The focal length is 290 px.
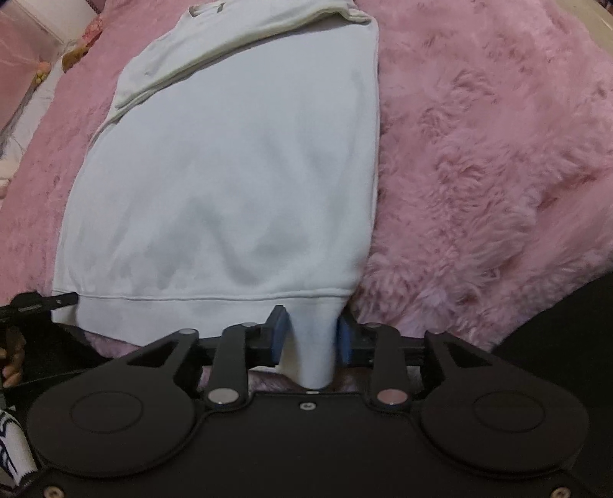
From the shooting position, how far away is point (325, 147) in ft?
0.60

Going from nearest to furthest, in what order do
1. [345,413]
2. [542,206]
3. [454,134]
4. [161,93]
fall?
1. [345,413]
2. [542,206]
3. [454,134]
4. [161,93]

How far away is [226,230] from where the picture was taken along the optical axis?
196mm

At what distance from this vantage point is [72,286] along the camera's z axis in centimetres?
27.4

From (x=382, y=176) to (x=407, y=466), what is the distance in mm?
154

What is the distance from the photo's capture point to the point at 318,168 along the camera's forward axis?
0.18m

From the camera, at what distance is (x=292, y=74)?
21.9 cm

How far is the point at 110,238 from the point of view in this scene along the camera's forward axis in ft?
0.83

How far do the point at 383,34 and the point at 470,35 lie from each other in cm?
8.0

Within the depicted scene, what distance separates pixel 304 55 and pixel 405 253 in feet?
0.67

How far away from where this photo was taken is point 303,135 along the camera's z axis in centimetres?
19.3

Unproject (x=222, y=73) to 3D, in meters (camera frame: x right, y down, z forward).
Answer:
(-0.095, -0.192, 0.263)

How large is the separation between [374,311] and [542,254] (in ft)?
0.34

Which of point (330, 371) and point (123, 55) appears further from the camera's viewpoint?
point (123, 55)

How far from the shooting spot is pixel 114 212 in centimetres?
26.3

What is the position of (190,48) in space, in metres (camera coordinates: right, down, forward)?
(-0.180, -0.303, 0.329)

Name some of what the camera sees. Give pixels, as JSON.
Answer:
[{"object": "person", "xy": [12, 364]}]

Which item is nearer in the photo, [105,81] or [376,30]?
[376,30]
